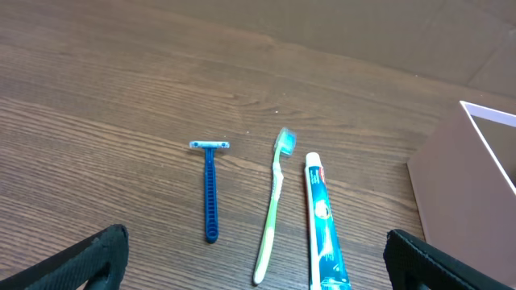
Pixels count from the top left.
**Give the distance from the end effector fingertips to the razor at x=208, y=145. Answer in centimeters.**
20.7 cm away.

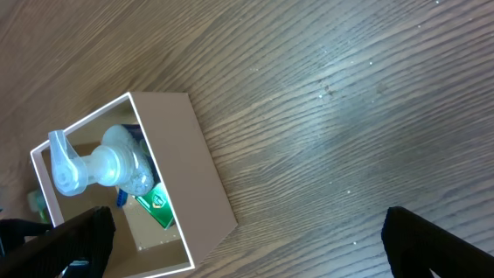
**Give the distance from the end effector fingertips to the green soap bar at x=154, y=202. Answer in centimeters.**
31.5 cm away.

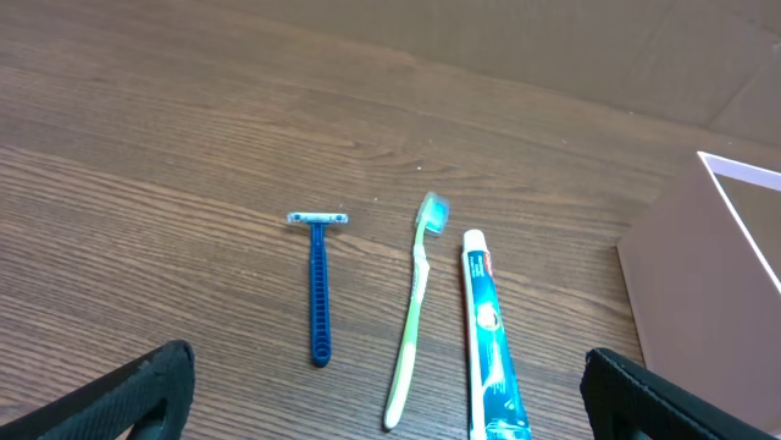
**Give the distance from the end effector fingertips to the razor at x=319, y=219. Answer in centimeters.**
20.7 cm away.

